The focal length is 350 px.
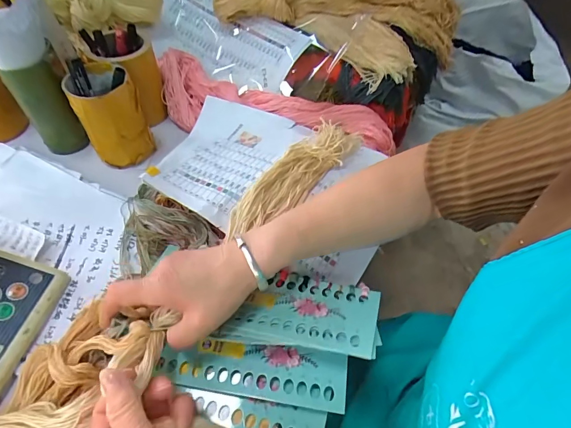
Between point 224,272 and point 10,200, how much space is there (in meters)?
0.343

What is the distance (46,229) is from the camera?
44.8 centimetres

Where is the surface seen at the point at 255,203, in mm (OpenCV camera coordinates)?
(-36, -12, 411)

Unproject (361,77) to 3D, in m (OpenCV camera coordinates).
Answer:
(0.131, -0.234, 0.605)

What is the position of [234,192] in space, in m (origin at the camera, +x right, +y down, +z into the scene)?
(-0.062, -0.026, 0.426)

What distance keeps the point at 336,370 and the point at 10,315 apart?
0.333m

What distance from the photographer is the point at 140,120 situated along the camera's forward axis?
1.623ft

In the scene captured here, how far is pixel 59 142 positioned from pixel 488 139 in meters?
0.556

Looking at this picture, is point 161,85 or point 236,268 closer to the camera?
point 236,268

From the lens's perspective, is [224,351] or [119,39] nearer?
[224,351]

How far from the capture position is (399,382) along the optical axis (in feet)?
1.417

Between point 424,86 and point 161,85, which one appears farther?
point 424,86

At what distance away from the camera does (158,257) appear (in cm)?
41.8

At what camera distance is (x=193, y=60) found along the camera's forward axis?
604 mm

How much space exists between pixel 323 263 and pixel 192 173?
0.199m

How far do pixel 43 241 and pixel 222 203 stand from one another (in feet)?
0.748

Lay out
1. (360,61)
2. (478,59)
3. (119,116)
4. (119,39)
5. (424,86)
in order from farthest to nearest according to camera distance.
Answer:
(478,59), (424,86), (360,61), (119,39), (119,116)

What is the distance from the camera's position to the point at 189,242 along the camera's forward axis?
0.430 metres

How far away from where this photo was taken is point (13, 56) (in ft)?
1.406

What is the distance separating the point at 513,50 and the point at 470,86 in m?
0.236

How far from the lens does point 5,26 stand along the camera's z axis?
405 millimetres

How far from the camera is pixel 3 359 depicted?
0.338 metres

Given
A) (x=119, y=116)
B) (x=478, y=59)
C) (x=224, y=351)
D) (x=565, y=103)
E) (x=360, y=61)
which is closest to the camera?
(x=565, y=103)
